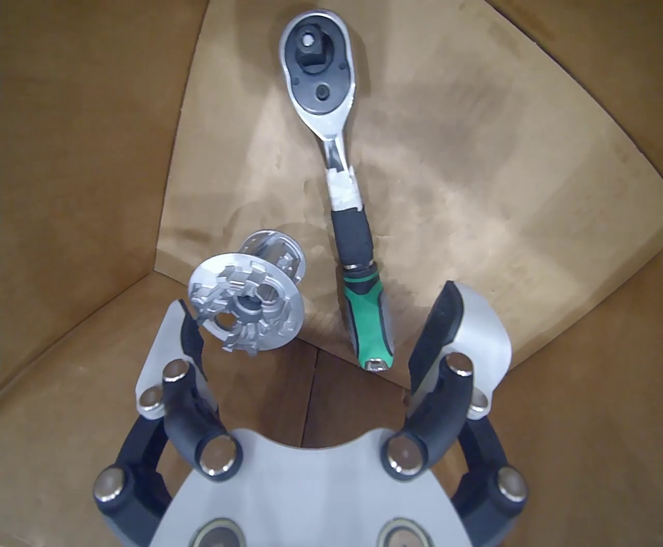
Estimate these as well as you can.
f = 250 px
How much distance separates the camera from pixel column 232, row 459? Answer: 2.2 inches
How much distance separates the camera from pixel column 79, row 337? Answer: 5.1 inches
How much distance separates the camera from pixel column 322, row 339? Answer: 8.1 inches
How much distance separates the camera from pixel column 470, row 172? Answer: 5.2 inches
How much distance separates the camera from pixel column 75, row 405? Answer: 4.3 inches
